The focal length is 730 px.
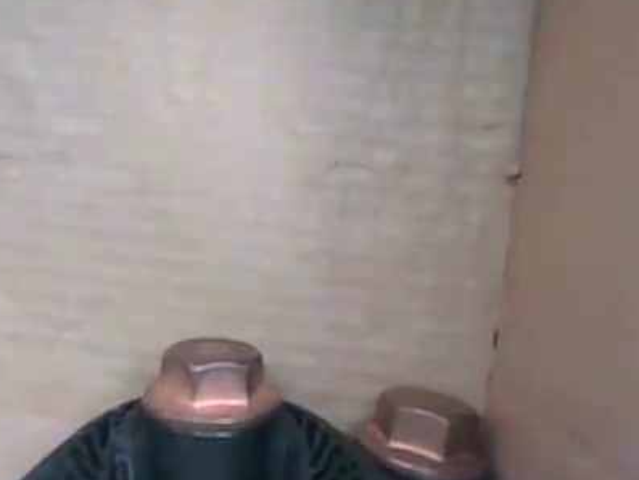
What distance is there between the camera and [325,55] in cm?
13.3

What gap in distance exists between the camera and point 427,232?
13.5cm

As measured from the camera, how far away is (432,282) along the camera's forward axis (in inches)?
5.32

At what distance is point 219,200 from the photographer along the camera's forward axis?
13.5 cm

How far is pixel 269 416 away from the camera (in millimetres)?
114

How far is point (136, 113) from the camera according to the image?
5.29 inches

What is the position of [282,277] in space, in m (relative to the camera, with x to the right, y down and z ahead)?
(-0.007, 0.007, 0.136)

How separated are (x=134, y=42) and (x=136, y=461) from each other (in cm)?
7.4

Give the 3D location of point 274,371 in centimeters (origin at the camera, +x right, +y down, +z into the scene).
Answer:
(-0.8, 2.5, 13.7)

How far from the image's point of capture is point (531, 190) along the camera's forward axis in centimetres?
12.7

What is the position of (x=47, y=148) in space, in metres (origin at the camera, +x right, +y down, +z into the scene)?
(-0.051, -0.017, 0.135)

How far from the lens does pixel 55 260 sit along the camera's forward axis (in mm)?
136

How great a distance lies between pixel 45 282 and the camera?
0.14 meters

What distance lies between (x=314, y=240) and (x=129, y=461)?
0.05 metres

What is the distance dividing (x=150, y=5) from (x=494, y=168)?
68 millimetres

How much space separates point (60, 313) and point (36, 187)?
2.4 centimetres

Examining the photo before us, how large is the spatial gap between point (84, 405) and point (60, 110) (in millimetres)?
56

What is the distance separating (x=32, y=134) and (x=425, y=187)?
73mm
